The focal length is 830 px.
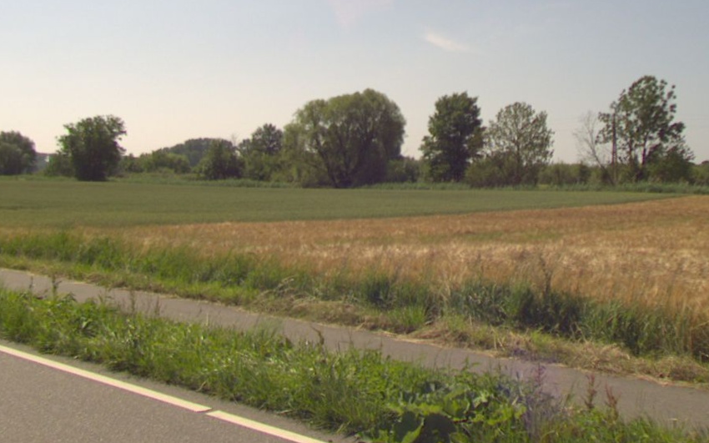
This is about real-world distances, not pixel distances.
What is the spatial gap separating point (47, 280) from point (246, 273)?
147 inches

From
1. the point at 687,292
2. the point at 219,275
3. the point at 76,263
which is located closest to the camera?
the point at 687,292

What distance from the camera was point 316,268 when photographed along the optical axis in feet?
40.7

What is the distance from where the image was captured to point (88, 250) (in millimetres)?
16103

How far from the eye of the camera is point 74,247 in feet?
54.3

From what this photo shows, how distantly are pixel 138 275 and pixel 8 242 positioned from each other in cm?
546

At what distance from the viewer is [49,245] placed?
1668 cm

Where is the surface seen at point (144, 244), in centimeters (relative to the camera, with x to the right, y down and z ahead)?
(-419, 44, 1666)

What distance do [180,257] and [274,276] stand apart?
268 cm

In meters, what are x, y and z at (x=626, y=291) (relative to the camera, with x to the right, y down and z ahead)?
(3.15, 0.77, 9.79)

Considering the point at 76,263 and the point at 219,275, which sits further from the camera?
the point at 76,263

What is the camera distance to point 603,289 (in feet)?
32.2

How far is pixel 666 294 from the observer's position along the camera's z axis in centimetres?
958

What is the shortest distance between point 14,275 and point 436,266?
7.53m

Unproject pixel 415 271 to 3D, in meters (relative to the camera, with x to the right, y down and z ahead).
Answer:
(0.84, 0.66, 11.65)

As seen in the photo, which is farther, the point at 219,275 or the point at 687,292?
the point at 219,275

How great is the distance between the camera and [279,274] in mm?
12496

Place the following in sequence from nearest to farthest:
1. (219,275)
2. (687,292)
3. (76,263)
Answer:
1. (687,292)
2. (219,275)
3. (76,263)

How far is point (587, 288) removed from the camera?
9.90 metres

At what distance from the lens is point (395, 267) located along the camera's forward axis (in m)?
12.1

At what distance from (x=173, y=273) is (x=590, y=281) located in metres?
6.92

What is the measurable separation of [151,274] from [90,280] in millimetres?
1000
